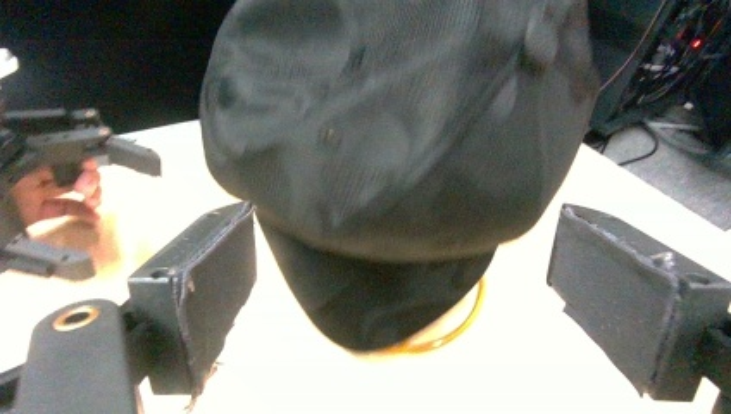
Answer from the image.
The camera sees the spot at (635,240) at a depth of 3 inches.
The spot at (87,238) lies at roughly 13 inches from the camera.
The real-world distance between the spot at (635,240) and the spot at (588,169) is approximately 17 inches.
Measured in 3D, the distance from the spot at (192,335) to the spot at (693,128) is 82 inches.
The depth of the spot at (588,169) is 17 inches.
From the viewpoint of this photo, the spot at (209,359) is 3 inches away.
In the comparison between the spot at (192,335) and the spot at (116,195), the closer to the camera is the spot at (192,335).
The spot at (693,128) has a depth from the camera of 62 inches.
